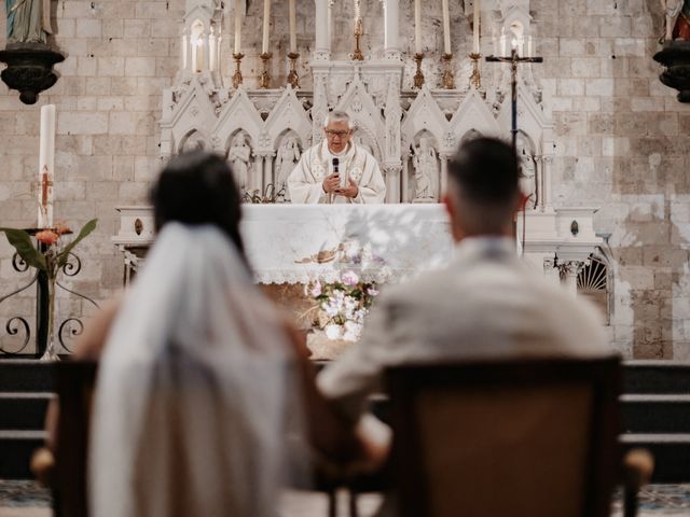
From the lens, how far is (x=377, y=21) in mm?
10266

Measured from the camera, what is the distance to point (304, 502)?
2.21m

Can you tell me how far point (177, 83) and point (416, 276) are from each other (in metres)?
3.72

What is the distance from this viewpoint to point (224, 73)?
1012 centimetres

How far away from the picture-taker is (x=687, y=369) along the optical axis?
17.9 ft

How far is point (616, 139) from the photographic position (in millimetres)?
10148

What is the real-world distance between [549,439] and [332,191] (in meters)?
5.23

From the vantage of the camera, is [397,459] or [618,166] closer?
[397,459]

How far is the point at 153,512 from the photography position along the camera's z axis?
6.21 ft

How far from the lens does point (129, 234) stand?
8.50 m

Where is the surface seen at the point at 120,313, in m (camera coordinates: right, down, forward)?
(-0.48, 0.12, 1.99)

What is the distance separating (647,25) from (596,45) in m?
0.59

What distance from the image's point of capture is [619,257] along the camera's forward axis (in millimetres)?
10000

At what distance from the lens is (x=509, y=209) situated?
6.73 feet

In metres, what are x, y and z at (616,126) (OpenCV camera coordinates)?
(2.94, -1.43, 10.17)

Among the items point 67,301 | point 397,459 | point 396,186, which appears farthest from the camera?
point 67,301

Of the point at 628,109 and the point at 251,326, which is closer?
the point at 251,326

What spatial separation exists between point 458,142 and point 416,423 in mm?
6982

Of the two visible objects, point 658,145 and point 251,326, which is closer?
point 251,326

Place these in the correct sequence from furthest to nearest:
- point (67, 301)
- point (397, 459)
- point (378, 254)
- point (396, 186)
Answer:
1. point (67, 301)
2. point (396, 186)
3. point (378, 254)
4. point (397, 459)

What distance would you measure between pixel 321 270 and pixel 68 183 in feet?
16.1

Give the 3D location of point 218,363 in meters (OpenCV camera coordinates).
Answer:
(-0.26, 0.21, 1.91)

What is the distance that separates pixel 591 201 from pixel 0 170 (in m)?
6.41
